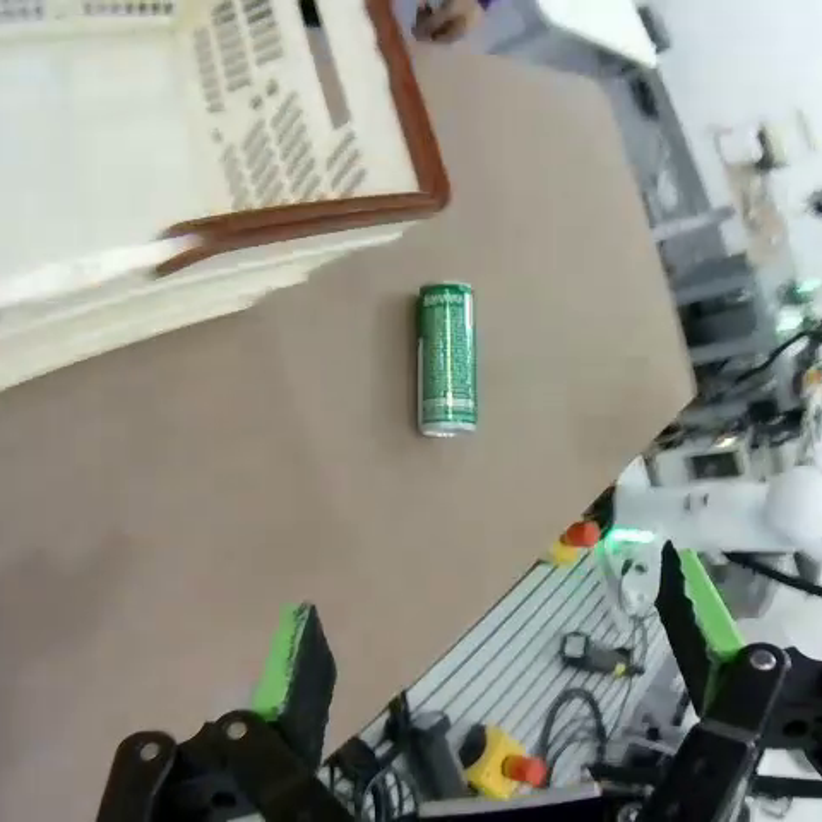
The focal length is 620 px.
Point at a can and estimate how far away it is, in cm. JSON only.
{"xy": [446, 358], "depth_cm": 52.8}
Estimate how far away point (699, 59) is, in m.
3.491
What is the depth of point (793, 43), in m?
3.032
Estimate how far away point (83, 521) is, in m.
0.333
